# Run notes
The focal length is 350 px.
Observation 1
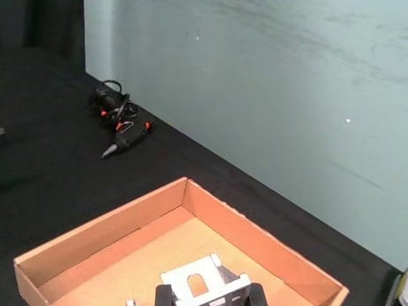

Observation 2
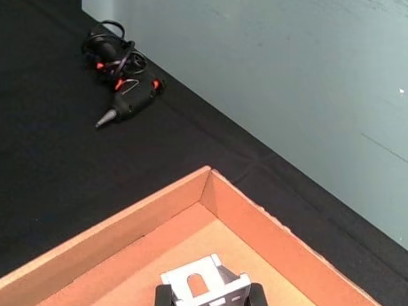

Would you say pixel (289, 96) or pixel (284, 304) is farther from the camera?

Pixel (289, 96).

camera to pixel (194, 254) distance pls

11 in.

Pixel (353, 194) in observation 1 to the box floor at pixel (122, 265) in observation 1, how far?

21 in.

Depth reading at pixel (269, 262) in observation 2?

11 in.

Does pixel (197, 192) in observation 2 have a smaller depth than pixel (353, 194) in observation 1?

Yes.

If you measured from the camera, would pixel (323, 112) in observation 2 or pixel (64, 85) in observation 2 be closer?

Pixel (64, 85) in observation 2.

